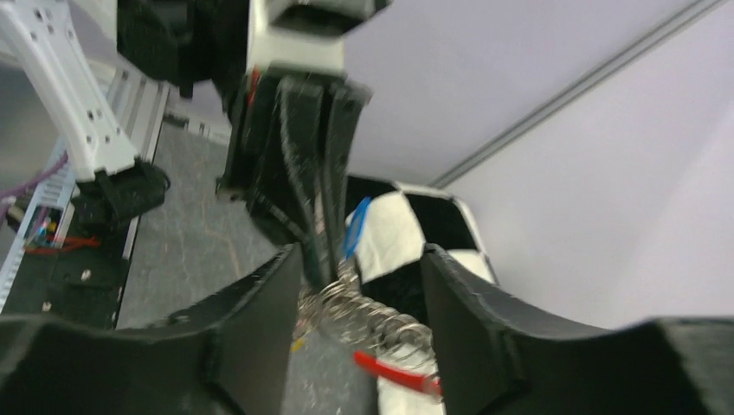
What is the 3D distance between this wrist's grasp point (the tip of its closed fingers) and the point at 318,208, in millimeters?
69

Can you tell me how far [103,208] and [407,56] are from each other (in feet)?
1.865

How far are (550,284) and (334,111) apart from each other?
74.4 centimetres

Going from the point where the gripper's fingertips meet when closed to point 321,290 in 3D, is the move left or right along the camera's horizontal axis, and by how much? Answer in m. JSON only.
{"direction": "left", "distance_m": 0.022}

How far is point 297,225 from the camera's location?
22.3 cm

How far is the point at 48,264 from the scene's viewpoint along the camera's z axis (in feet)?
1.564

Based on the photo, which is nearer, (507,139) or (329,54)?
(329,54)

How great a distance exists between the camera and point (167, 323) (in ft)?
0.240

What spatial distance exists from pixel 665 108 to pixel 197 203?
2.885ft

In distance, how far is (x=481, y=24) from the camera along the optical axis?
0.683 metres

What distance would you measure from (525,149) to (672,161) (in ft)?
0.964

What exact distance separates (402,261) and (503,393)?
2.168 feet

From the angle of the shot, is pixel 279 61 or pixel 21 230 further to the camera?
pixel 21 230

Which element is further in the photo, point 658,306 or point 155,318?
point 658,306

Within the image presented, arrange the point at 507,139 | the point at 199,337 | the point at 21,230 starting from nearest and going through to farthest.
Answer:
the point at 199,337 < the point at 21,230 < the point at 507,139

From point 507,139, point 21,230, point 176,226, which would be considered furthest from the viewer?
point 507,139

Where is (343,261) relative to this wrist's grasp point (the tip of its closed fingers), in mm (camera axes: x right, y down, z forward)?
(-11, 14, 67)

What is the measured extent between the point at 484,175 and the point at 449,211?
0.231 m

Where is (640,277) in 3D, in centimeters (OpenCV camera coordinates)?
(49.7, 12.4, 67.0)

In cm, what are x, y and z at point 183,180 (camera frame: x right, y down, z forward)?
(-32.0, -5.0, 65.9)

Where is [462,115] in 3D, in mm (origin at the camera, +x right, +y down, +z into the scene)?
(229, -220, 879)

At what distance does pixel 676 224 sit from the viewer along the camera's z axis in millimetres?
647

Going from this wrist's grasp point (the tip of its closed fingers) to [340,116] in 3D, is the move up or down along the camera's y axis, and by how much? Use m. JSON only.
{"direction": "up", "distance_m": 0.069}

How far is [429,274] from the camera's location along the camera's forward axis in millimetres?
135

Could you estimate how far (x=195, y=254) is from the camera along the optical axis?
1.998ft

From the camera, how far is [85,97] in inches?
16.25

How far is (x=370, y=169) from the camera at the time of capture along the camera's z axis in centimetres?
101.8
